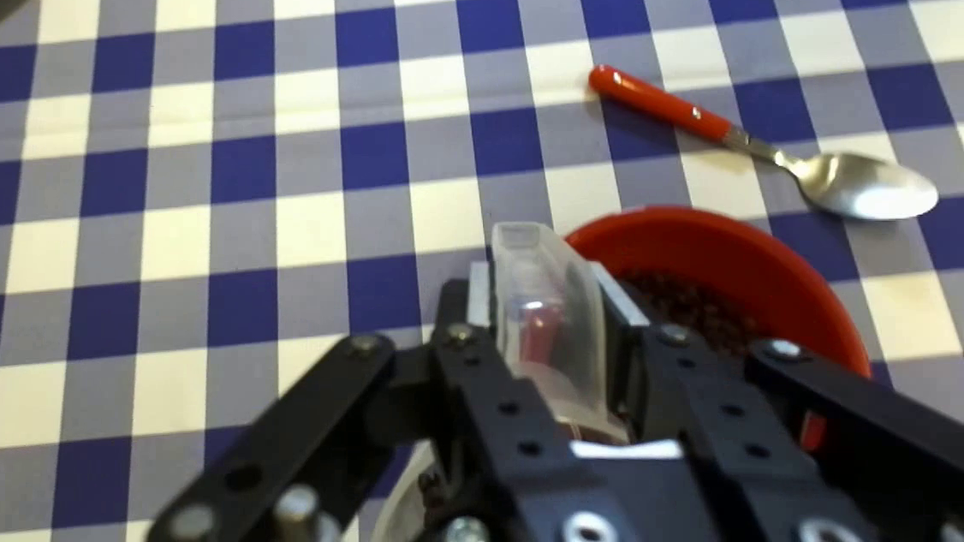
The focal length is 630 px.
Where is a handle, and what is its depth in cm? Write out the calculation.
Location: (611, 82)
Edge pixels: (590, 73), (727, 132)
Apparent size = √((727 − 590)² + (132 − 73)²) = 149 px
Real size ≈ 8.7 cm
Depth = focal length × real size / apparent size = 630 × 8.7 / 149 = 36.8 cm
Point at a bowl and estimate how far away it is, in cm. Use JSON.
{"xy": [680, 241], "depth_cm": 32.0}
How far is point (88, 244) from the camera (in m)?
0.38
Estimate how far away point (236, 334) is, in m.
0.36
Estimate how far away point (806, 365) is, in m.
0.12
